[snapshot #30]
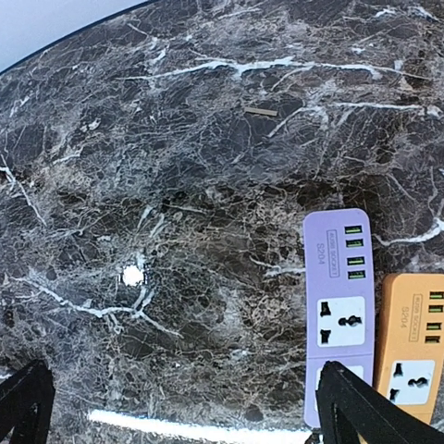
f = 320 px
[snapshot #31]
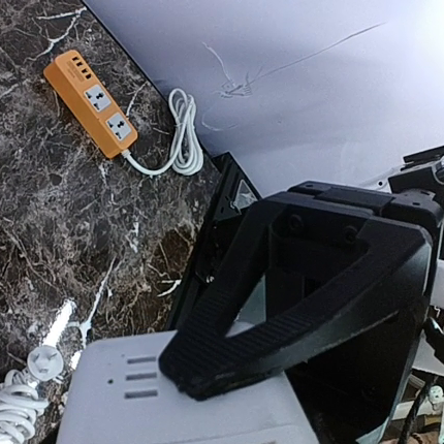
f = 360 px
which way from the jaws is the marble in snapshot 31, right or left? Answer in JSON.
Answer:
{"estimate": "left"}
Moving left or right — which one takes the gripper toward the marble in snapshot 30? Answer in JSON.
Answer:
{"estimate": "left"}
